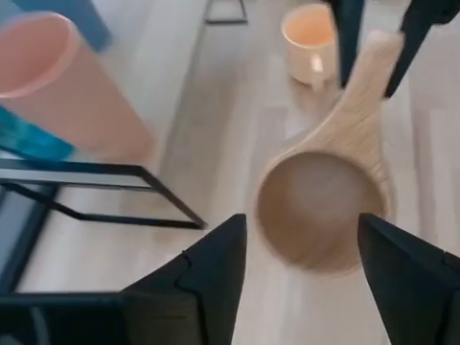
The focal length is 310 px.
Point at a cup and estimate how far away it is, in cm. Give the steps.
Position in the image: (35, 68)
Edge pixels: (45, 129), (90, 50)
Apparent size = sqrt((90 - 45)^2 + (129 - 50)^2) = 91 px
Actual size ≈ 6.9 cm
Depth = focal length * actual size / apparent size = 310 * 6.9 / 91 = 23.5 cm
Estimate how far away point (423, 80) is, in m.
0.49
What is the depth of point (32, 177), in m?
0.32
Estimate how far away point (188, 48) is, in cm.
37.6
